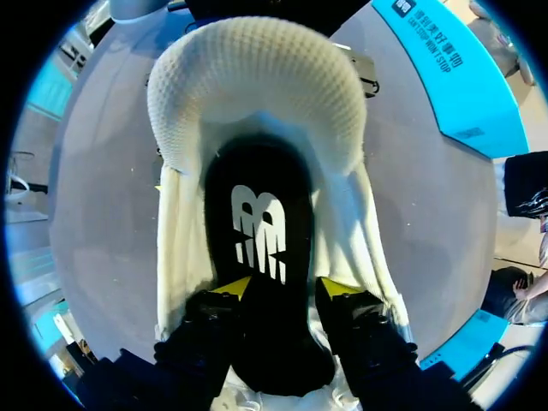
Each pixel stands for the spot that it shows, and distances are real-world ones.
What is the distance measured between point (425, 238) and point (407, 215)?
4.5 centimetres

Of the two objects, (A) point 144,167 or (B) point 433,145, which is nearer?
(A) point 144,167

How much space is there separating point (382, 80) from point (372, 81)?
13.2cm

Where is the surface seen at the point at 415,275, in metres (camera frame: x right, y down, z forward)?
(0.149, 0.075, 0.159)

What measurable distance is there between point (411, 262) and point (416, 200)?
0.220 ft

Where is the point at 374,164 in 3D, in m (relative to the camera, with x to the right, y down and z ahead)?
(0.081, -0.042, 0.148)

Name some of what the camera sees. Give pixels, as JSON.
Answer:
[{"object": "insole", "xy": [261, 232]}]

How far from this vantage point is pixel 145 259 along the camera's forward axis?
121 mm

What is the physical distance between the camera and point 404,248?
6.09 inches

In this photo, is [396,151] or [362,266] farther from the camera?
[396,151]

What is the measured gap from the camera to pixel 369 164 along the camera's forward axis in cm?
14.7

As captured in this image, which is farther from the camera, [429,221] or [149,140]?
[429,221]

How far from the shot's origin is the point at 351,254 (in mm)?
88

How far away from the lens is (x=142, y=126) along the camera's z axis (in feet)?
0.384

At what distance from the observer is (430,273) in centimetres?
16.3

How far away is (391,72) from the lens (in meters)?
0.153

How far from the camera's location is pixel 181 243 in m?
0.077

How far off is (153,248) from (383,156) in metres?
0.225
